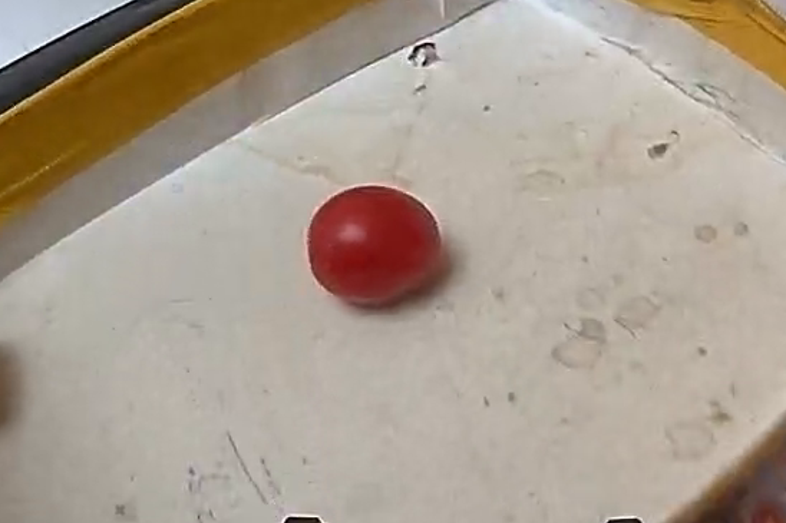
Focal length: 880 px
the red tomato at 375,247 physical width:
0.033 metres.
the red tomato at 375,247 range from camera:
0.211 metres.
